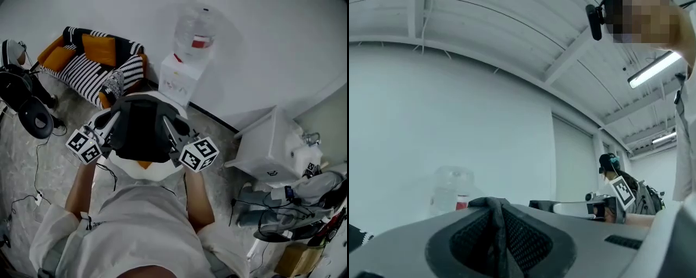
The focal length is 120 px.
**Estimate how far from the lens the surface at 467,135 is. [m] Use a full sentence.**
Looking through the camera, the surface at 467,135 is about 1.03 m away.

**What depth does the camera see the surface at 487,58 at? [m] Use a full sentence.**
Measured from the camera, the surface at 487,58 is 1.32 m away.

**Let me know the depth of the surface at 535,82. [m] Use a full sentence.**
Along the camera's viewing axis, the surface at 535,82 is 1.71 m out.

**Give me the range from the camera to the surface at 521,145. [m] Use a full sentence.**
The image puts the surface at 521,145 at a depth of 1.32 m.

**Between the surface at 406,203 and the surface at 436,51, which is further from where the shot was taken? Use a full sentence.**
Between the surface at 436,51 and the surface at 406,203, the greater distance from the camera belongs to the surface at 436,51.

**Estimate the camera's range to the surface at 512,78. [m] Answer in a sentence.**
The distance from the camera to the surface at 512,78 comes out to 1.69 m.

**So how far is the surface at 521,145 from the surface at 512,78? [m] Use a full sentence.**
The Euclidean distance from the surface at 521,145 to the surface at 512,78 measures 1.08 m.

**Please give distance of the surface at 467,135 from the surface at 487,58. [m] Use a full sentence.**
The surface at 487,58 lies at a distance from the surface at 467,135 of about 1.06 m.

